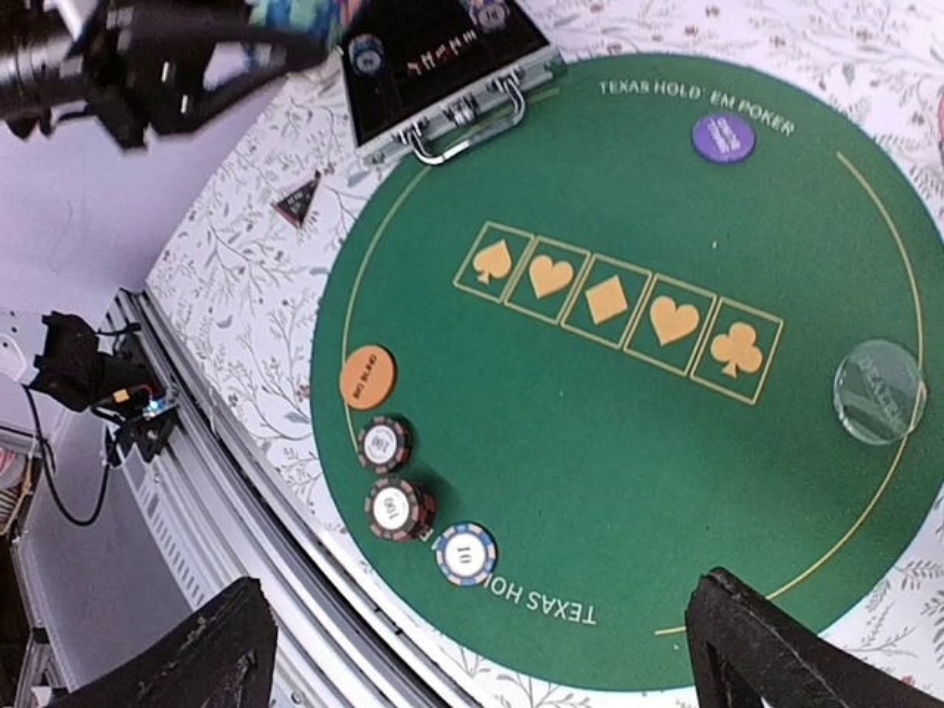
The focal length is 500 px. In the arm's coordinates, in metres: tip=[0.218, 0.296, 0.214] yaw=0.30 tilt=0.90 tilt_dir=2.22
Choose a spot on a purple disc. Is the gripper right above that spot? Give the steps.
Purple disc: at (723, 139)
Spot straight below the gripper: (620, 561)
Offset right in the picture ≈ 0.116 m
Offset up in the picture ≈ 0.271 m
Picture right, in the arm's axes = (cos(yaw), sin(yaw)) = (cos(0.30), sin(0.30)) = (0.955, 0.296)
Picture up, in the arm's axes = (-sin(yaw), cos(yaw)) = (-0.296, 0.955)
Move = offset right × picture right + offset up × picture up = 0.116 × (0.955, 0.296) + 0.271 × (-0.296, 0.955) = (0.031, 0.293) m
Target = tip + move = (0.218, 0.296) + (0.031, 0.293) = (0.249, 0.589) m
Length of the move = √(0.031² + 0.293²) = 0.295 m
Lined up (within 0.02 m)? 0.295 ≥ 0.02, so no
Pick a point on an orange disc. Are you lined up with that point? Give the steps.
Orange disc: at (369, 375)
Spot straight below the gripper: (620, 561)
Offset right in the picture ≈ -0.170 m
Offset up in the picture ≈ 0.137 m
Picture right, in the arm's axes = (cos(yaw), sin(yaw)) = (cos(0.30), sin(0.30)) = (0.955, 0.296)
Picture up, in the arm's axes = (-sin(yaw), cos(yaw)) = (-0.296, 0.955)
Move = offset right × picture right + offset up × picture up = -0.170 × (0.955, 0.296) + 0.137 × (-0.296, 0.955) = (-0.203, 0.081) m
Target = tip + move = (0.218, 0.296) + (-0.203, 0.081) = (0.015, 0.377) m
Length of the move = √((-0.203)² + 0.081²) = 0.219 m
Lined up (within 0.02 m)? 0.219 ≥ 0.02, so no
